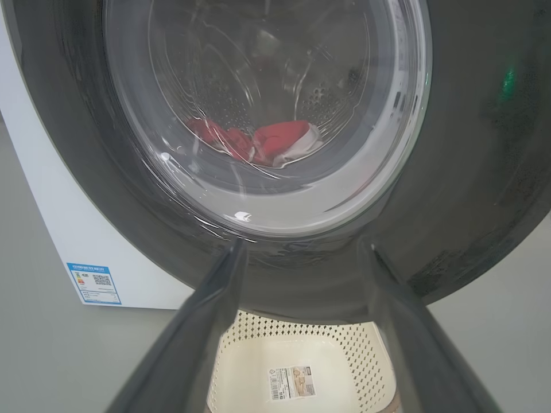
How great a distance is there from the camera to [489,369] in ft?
1.743

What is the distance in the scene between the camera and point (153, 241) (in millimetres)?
377

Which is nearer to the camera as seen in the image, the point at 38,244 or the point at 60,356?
the point at 60,356

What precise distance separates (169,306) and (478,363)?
63.5 centimetres

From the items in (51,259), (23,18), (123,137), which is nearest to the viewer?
(23,18)

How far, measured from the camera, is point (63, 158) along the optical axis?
1.094 ft

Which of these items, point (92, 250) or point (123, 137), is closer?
point (123, 137)

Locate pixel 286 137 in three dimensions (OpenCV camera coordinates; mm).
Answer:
(17, -99, 402)

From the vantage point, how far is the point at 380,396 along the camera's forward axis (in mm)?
397

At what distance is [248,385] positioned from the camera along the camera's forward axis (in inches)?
18.68

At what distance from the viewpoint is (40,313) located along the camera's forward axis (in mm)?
544

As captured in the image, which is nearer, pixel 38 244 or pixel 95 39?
pixel 95 39

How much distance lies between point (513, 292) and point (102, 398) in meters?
0.965

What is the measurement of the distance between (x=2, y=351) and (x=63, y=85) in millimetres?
480

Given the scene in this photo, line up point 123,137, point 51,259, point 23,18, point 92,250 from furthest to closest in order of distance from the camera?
point 51,259, point 92,250, point 123,137, point 23,18

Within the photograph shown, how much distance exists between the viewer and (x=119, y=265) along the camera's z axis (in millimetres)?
481

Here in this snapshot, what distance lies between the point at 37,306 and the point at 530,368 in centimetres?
101.2

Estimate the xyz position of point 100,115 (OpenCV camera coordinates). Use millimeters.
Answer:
(-190, -99, 314)

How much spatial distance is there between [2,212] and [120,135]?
640 mm

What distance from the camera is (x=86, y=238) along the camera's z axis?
44.5cm

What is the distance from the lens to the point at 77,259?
0.473 meters

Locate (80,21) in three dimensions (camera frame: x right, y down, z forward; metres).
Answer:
(-0.184, -0.174, 0.264)

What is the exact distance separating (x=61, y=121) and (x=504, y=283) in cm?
102.1
